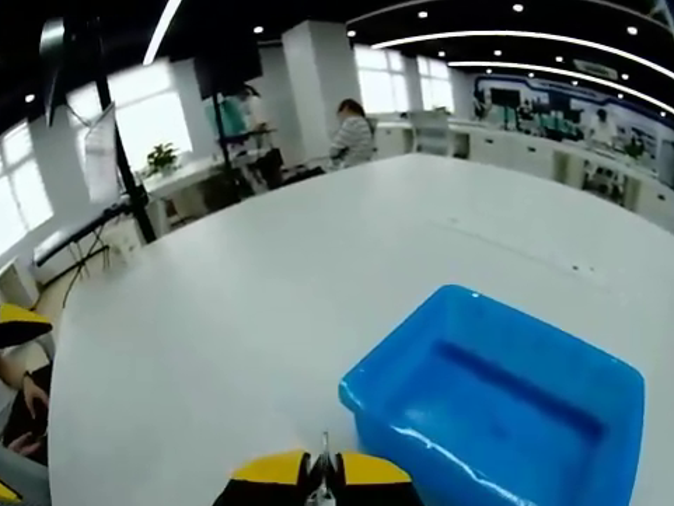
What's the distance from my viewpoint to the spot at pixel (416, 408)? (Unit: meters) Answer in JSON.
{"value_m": 0.169}
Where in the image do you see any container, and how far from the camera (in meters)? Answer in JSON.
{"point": [498, 414], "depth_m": 0.153}
